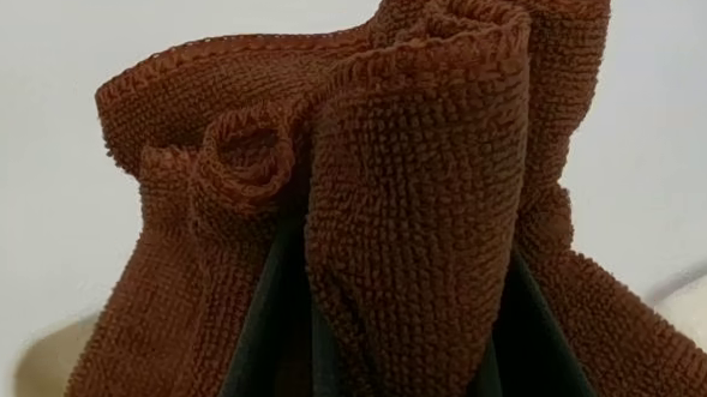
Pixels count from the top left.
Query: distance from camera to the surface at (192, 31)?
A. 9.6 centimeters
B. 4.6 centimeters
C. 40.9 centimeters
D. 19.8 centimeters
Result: C.
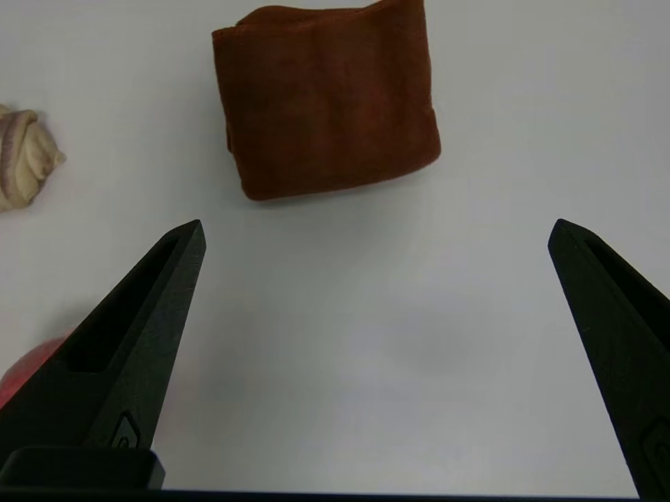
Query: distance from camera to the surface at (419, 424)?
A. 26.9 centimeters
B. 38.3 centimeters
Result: A.
